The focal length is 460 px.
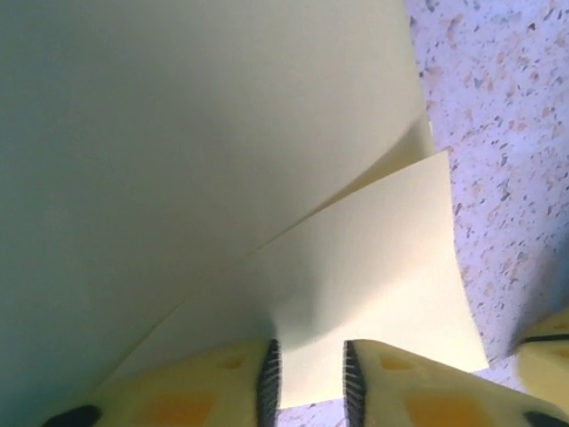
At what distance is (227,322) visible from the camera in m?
0.085

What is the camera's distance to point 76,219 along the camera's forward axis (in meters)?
0.063

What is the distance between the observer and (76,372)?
0.074 metres

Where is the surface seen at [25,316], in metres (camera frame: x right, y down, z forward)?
(-0.036, 0.014, 0.066)

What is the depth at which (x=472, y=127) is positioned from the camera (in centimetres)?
9.7

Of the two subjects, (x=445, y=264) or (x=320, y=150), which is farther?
(x=445, y=264)

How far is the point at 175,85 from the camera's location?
0.062 meters

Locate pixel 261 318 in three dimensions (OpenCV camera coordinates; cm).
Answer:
(-0.4, 2.0, 9.0)

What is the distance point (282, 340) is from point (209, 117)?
5.1cm

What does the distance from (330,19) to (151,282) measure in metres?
0.050

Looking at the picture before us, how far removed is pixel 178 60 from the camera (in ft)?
0.199

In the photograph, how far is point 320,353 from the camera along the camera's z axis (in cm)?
10.4

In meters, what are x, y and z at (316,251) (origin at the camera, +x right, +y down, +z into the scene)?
(0.006, 0.007, 0.089)

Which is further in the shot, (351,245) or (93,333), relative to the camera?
(351,245)

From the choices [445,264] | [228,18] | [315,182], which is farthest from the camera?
[445,264]

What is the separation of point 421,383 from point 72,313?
5.3 centimetres

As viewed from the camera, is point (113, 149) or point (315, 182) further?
point (315, 182)

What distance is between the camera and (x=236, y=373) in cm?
7.4

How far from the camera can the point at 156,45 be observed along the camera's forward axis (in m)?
0.059

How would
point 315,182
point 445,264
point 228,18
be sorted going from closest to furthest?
point 228,18, point 315,182, point 445,264

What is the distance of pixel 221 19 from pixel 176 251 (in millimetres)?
36
